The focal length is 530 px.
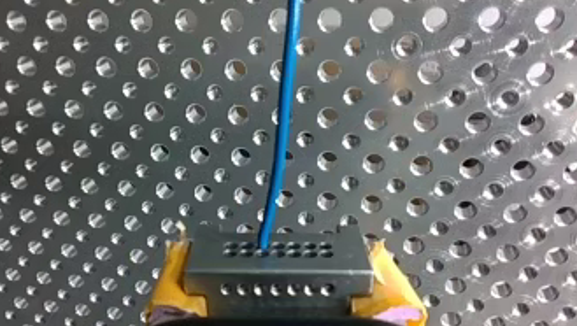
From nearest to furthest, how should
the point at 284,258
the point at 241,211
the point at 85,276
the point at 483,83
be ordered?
1. the point at 284,258
2. the point at 483,83
3. the point at 241,211
4. the point at 85,276

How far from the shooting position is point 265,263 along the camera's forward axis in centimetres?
11.4

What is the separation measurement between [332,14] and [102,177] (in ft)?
0.450

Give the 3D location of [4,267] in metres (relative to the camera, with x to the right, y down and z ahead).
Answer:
(-0.163, 0.060, 0.297)

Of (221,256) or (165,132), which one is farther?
(165,132)

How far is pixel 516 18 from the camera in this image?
0.202 meters

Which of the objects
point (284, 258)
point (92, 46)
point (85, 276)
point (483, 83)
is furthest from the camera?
point (85, 276)

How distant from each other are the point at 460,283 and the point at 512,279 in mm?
23

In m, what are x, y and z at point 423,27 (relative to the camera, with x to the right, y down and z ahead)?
(0.052, -0.052, 0.209)

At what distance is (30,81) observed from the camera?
0.247m

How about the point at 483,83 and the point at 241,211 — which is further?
the point at 241,211

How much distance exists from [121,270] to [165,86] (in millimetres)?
112

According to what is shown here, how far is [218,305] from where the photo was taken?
0.115 meters

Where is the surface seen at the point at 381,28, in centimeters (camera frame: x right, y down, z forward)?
(3.6, -5.3, 21.2)

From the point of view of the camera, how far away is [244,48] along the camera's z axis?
0.733 feet

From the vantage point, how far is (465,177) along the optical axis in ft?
0.752

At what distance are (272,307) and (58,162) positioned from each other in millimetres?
188

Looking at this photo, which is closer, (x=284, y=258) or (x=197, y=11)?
(x=284, y=258)

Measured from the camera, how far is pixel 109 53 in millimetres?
235

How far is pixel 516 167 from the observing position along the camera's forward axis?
8.94 inches

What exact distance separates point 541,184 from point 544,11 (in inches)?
2.77

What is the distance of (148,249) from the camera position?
0.274 meters
